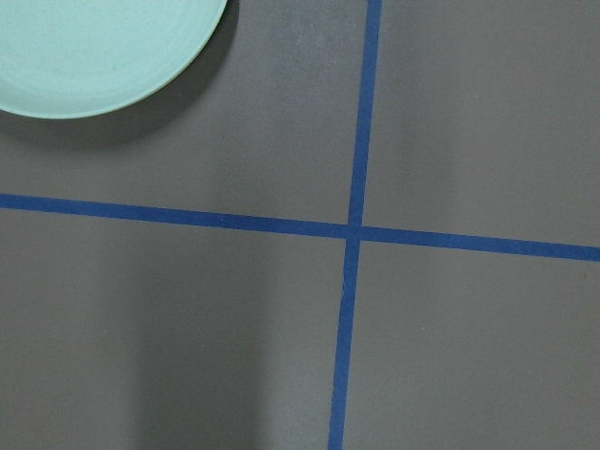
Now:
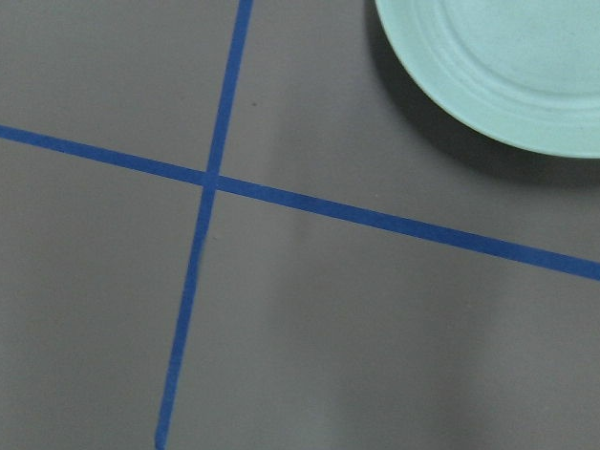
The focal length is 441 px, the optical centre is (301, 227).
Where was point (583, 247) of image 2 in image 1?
[134, 183]
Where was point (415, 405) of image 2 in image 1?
[27, 346]
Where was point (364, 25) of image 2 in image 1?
out of view
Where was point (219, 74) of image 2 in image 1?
out of view
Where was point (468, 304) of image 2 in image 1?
[56, 247]
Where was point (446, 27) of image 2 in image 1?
out of view
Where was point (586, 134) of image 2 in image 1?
[102, 88]
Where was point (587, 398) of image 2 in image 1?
[158, 308]
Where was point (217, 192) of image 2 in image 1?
out of view
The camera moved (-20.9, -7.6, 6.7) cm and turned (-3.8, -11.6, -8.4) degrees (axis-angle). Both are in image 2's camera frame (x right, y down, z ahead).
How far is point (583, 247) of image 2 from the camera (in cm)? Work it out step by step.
Match in image 1: (134, 183)
Lens distortion: small
With the camera's turn undone = (134, 183) rotated by (3.8, 11.6, 8.4) degrees = (238, 140)
Shift in x = 238 - 583 = -345 px
Pixels from centre = 238 - 301 = -63 px
Depth = (focal length · move right - pixels from centre · move ahead) / shift = (441 · (-20.9) - (-63) · 6.7) / (-345) = (-9216.9 - (-422.1)) / (-345) = -8794.8 / (-345) = 25.5 cm
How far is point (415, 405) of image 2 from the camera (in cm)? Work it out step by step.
Match in image 1: (27, 346)
Lens distortion: small
With the camera's turn undone = (27, 346) rotated by (3.8, 11.6, 8.4) degrees = (130, 275)
Shift in x = 130 - 415 = -285 px
Pixels from centre = 130 - 301 = -171 px
Depth = (focal length · move right - pixels from centre · move ahead) / shift = (441 · (-20.9) - (-171) · 6.7) / (-285) = (-9216.9 - (-1145.7)) / (-285) = -8071.2 / (-285) = 28.3 cm
